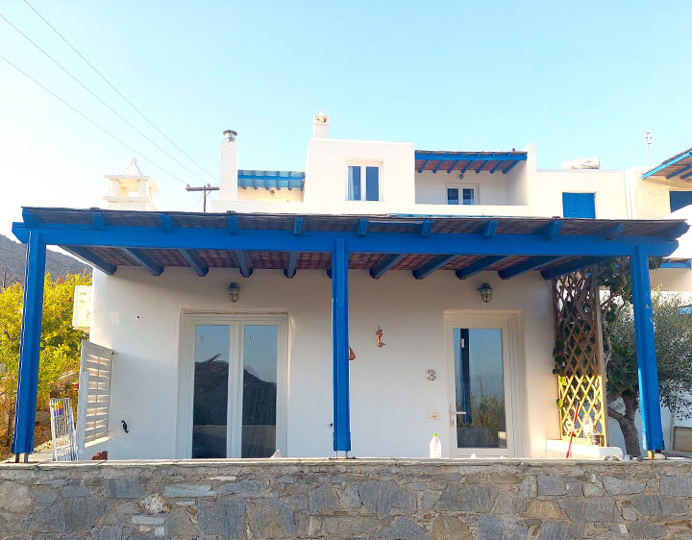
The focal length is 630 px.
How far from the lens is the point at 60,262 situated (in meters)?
33.5

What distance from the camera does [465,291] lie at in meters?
8.01

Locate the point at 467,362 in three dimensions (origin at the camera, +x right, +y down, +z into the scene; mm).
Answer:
(1557, 1188, 8117)

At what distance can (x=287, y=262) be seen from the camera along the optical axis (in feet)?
24.4

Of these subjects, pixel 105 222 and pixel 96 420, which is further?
pixel 96 420

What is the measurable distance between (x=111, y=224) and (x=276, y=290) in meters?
2.52

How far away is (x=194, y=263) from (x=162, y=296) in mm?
885

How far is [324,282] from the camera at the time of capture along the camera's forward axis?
7875mm

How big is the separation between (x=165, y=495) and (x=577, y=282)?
5.16 meters

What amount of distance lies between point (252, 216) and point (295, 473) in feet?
7.35

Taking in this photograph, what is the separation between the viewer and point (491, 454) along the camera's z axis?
801 centimetres

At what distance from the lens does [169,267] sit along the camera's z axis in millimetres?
7727

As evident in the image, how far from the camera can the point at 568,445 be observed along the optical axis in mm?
7219

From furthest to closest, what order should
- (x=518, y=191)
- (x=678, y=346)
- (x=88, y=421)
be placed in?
(x=518, y=191)
(x=678, y=346)
(x=88, y=421)

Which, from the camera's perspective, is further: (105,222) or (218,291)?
(218,291)

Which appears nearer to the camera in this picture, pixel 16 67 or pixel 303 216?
pixel 303 216

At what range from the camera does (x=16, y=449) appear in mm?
5234

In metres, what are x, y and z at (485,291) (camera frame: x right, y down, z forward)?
(1.73, 0.27, 7.86)

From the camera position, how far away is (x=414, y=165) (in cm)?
1905

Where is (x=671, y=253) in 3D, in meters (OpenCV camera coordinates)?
(3.26, -0.17, 6.34)

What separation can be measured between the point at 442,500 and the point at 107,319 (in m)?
4.53

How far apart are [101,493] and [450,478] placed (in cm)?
291

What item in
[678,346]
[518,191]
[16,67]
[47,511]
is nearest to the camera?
[47,511]
